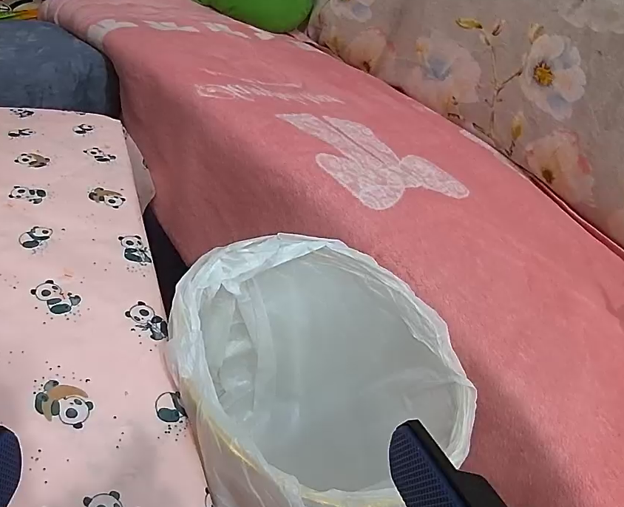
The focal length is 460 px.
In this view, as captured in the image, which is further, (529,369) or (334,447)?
(334,447)

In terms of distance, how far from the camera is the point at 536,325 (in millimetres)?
461

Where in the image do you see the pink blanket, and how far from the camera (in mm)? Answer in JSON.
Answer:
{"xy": [390, 191], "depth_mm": 546}

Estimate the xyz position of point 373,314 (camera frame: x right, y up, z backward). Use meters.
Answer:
(0.060, -0.057, -0.433)

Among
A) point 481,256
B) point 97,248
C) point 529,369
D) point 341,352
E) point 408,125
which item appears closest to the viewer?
point 97,248

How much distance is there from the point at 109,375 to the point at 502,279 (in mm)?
432

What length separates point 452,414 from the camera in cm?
34.8

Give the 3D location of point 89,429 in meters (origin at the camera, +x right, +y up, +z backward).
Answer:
(-0.123, -0.099, -0.223)

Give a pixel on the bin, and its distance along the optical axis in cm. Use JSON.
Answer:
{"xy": [323, 369], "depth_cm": 47.8}

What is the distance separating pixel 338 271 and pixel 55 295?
0.250 meters

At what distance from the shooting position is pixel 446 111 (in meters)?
1.075

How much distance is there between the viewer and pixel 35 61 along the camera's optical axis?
0.677 metres

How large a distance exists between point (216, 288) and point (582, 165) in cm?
87.4

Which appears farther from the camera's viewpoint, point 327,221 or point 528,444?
point 327,221

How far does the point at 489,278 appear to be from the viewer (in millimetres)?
492

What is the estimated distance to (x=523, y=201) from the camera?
0.771 m

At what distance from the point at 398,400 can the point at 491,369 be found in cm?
9.5

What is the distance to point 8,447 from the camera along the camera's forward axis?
0.082 meters

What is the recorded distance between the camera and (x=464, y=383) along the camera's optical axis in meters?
0.366
